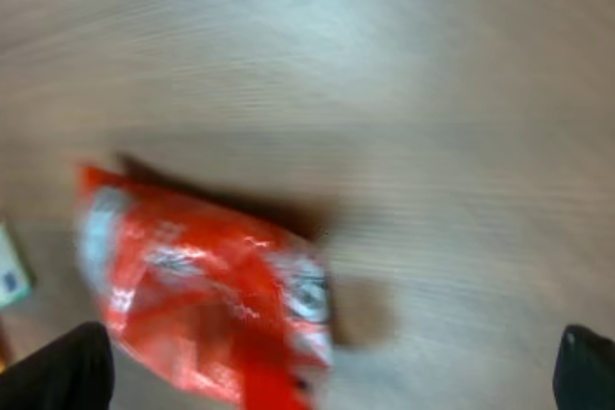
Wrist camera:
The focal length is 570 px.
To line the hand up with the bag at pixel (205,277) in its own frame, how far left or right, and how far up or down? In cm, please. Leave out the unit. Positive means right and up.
-5.1, -6.9
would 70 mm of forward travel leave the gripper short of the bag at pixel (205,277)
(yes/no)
Yes.
